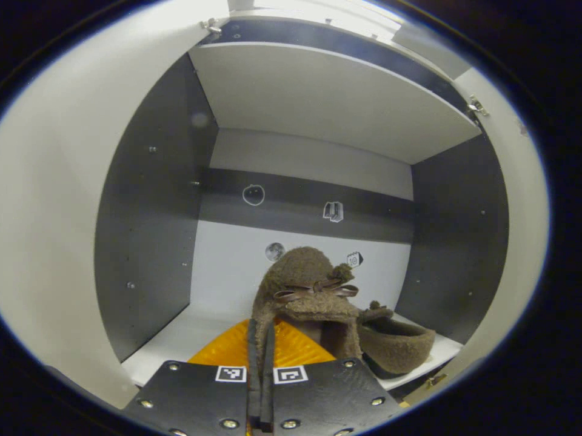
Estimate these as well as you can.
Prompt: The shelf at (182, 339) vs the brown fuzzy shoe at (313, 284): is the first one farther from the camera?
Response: Yes.

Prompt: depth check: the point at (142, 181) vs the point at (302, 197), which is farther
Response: The point at (302, 197).

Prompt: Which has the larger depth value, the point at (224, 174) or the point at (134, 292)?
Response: The point at (224, 174).

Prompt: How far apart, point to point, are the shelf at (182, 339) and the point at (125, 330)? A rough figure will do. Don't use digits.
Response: Five inches.

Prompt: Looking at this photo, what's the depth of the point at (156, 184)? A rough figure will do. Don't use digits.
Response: Seven inches.

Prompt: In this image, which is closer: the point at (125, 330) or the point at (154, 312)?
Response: The point at (125, 330).

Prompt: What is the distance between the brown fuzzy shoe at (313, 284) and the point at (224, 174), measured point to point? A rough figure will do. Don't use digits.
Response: Twelve inches.

